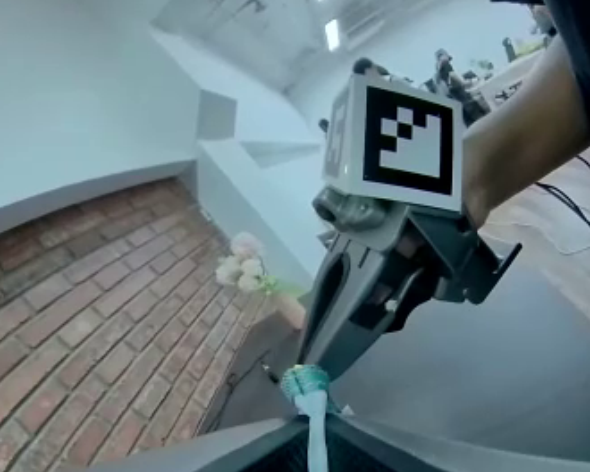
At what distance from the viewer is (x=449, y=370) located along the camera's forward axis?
0.278 metres

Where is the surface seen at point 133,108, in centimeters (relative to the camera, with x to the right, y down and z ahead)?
(-63.2, -51.4, 96.4)

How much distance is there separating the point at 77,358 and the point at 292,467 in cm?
65.8

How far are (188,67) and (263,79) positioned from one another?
338.4 centimetres

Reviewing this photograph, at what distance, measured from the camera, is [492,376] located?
0.750ft

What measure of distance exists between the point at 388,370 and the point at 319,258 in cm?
107.1

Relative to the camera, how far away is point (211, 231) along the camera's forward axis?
1.178 metres

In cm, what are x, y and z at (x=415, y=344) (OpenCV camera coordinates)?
(18.3, 16.1, 36.2)

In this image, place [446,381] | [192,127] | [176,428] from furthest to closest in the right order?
[192,127], [176,428], [446,381]

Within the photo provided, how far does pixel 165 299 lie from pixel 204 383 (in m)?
0.280

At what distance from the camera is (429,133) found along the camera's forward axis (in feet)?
0.421

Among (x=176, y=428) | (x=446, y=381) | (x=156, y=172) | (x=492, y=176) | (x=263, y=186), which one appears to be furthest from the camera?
(x=263, y=186)

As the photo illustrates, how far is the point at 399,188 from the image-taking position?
0.415ft

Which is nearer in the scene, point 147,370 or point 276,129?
point 147,370

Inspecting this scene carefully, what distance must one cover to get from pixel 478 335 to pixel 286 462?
0.338 meters

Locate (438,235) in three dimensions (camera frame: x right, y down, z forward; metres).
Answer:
(0.074, -0.002, 0.129)

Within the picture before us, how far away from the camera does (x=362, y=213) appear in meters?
0.151

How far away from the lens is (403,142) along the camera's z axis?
0.417 ft

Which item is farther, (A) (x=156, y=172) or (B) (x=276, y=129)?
(B) (x=276, y=129)

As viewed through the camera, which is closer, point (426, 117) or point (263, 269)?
point (426, 117)

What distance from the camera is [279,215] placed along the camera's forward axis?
1.345 meters

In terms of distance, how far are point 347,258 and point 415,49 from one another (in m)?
5.260

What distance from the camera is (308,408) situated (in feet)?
0.306
